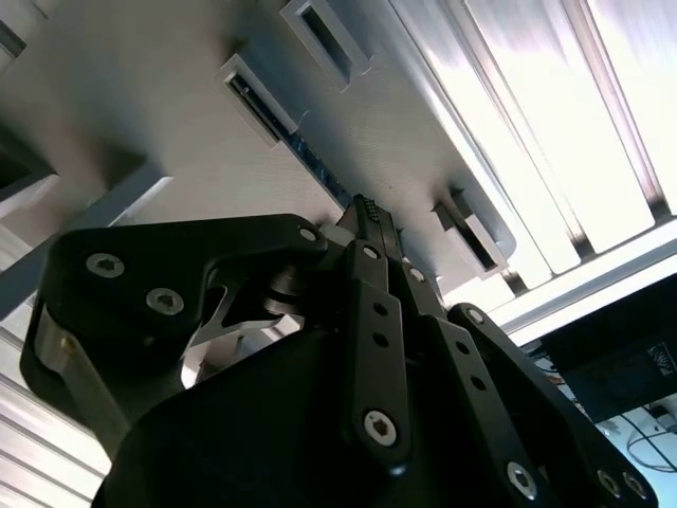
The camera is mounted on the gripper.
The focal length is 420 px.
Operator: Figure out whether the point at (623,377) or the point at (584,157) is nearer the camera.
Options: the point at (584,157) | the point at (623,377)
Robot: the point at (584,157)
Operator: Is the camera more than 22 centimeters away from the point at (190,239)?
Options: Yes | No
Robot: No
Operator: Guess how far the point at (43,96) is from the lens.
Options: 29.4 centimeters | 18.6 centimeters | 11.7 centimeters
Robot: 18.6 centimeters
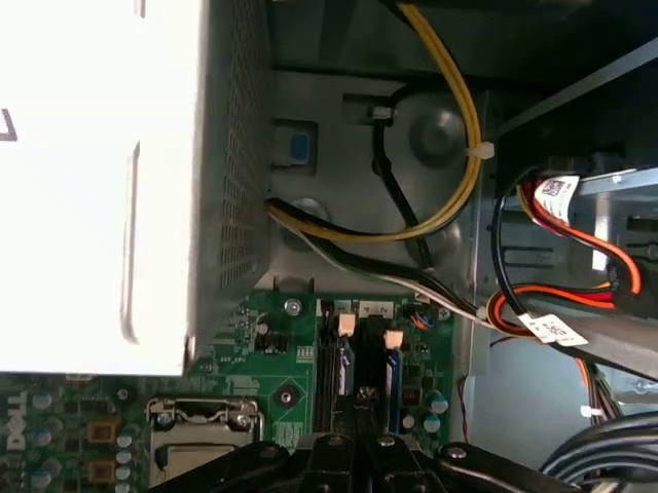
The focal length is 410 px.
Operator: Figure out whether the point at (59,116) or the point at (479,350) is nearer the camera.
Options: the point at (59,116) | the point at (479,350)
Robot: the point at (59,116)
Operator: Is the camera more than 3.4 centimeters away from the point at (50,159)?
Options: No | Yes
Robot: Yes
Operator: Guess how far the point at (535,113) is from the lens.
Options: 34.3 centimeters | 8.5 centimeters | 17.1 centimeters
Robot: 17.1 centimeters
